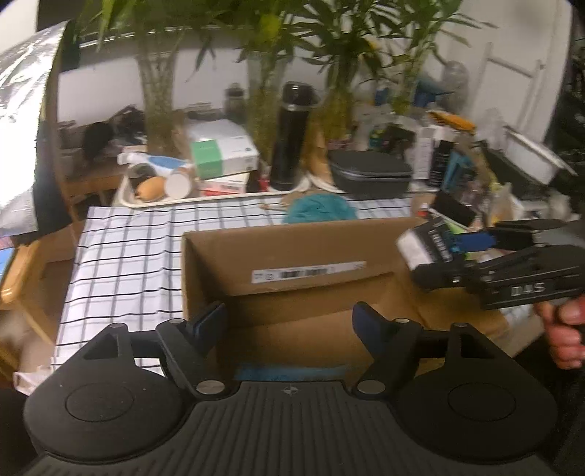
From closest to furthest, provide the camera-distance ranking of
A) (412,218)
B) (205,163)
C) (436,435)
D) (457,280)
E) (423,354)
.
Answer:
(436,435)
(423,354)
(457,280)
(412,218)
(205,163)

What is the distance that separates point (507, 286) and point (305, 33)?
0.709 meters

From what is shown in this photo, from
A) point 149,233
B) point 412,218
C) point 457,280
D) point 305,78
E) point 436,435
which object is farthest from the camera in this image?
point 305,78

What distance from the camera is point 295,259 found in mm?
271

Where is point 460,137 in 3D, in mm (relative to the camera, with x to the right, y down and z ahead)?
(488, -306, 623)

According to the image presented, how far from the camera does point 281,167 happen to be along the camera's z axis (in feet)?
1.899

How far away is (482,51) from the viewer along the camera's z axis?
85.1 centimetres

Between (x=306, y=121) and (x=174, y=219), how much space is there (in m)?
0.330

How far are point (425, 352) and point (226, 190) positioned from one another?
0.533 meters

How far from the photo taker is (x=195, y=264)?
233mm

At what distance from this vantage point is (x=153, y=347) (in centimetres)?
8.5

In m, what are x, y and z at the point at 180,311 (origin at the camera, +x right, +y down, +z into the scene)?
(-0.151, 0.092, 0.344)

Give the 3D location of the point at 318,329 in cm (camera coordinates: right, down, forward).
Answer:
(3.7, 11.4, 34.6)

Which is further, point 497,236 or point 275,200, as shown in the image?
point 275,200

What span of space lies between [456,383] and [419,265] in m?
0.140

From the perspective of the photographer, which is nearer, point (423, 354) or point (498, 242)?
point (423, 354)

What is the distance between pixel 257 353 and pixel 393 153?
2.308ft

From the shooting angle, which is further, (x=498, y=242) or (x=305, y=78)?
(x=305, y=78)

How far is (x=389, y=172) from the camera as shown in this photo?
585 millimetres

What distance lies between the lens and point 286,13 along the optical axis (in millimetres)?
448

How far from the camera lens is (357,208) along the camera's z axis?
59.9cm

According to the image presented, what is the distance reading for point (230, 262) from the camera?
251mm

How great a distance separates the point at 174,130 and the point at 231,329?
0.481 metres
